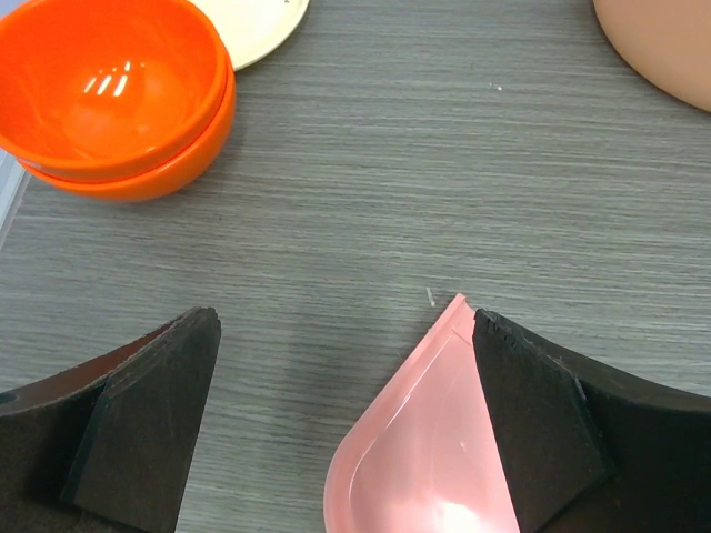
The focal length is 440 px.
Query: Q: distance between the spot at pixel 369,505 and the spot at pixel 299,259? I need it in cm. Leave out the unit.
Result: 12.4
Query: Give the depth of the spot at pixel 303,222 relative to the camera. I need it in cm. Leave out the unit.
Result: 24.3
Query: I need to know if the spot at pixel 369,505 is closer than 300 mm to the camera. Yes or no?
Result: yes
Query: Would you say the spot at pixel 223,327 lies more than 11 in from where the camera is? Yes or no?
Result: no
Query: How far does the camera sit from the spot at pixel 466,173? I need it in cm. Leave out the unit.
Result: 25.0
